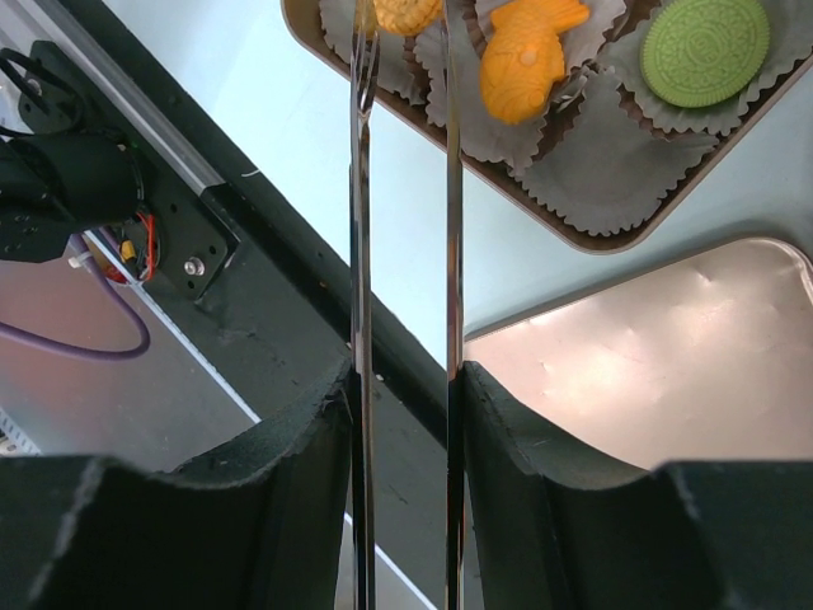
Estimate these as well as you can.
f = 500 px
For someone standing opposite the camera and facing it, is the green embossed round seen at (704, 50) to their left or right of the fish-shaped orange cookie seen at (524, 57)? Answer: left
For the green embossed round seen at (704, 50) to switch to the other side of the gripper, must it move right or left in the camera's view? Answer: left
